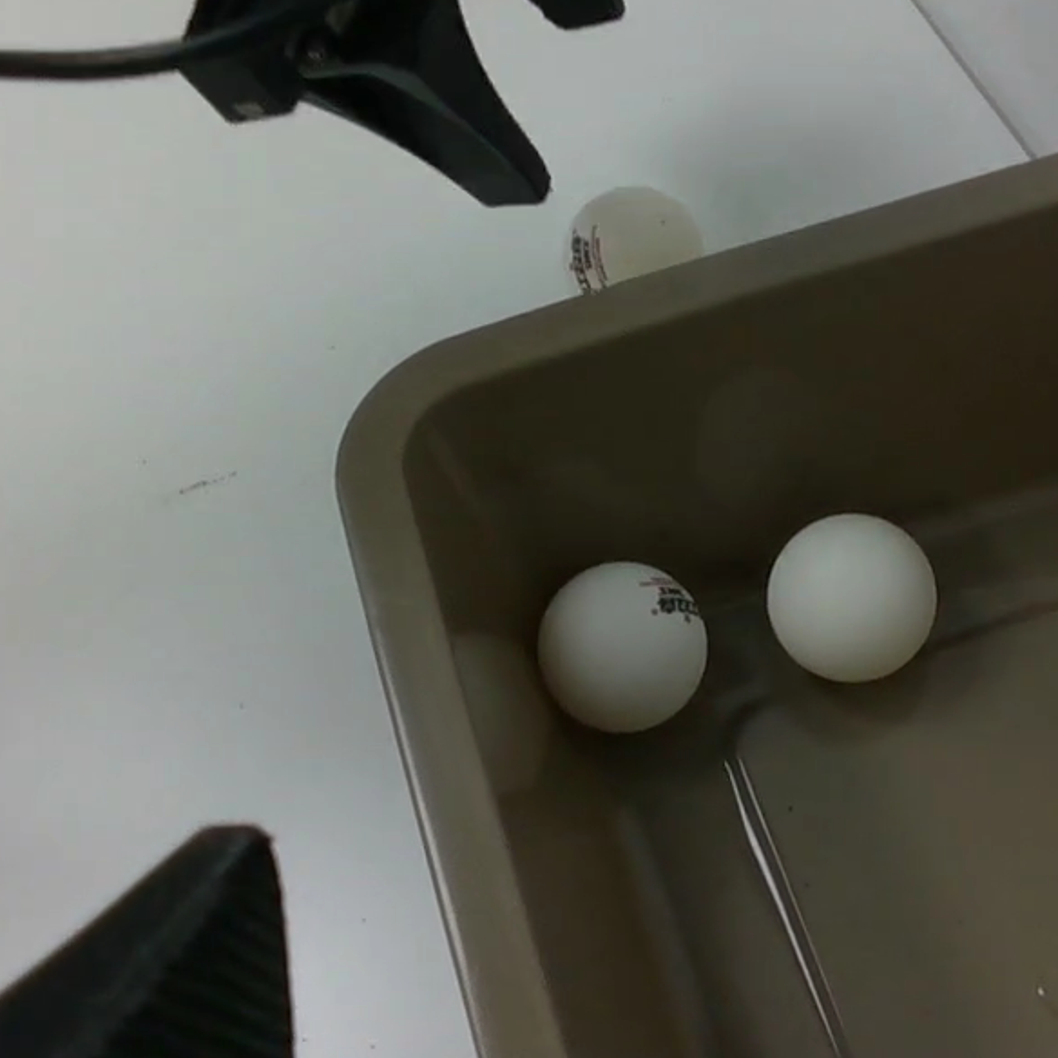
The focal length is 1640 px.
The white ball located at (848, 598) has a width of 3.9 centimeters.
